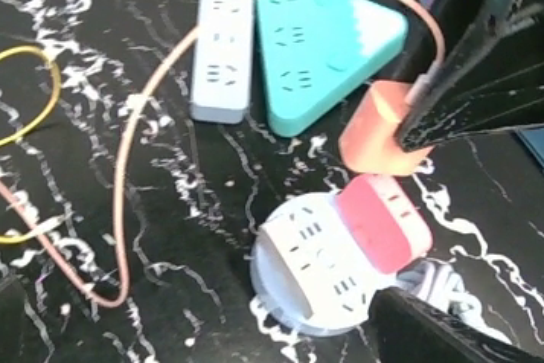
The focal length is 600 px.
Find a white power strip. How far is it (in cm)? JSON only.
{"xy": [226, 11], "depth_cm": 48.9}
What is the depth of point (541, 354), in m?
0.442
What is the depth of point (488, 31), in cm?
22.9
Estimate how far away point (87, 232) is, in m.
0.440
